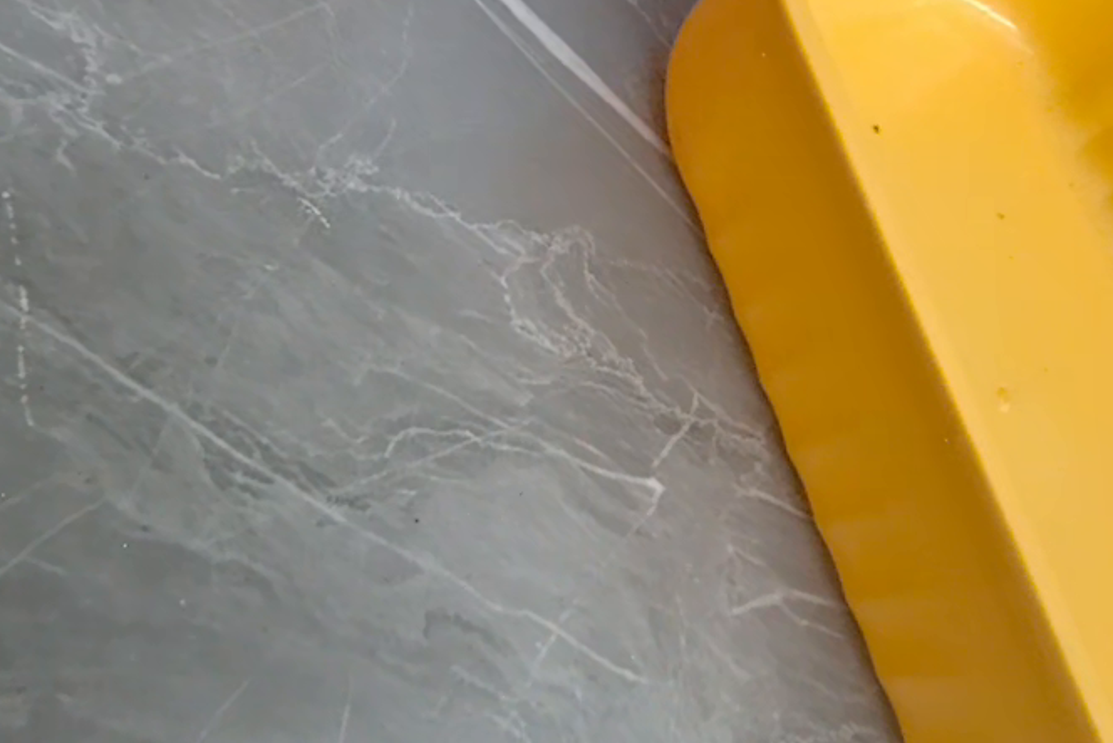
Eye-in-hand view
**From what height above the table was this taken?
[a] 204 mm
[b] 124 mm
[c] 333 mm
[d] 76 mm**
[a] 204 mm

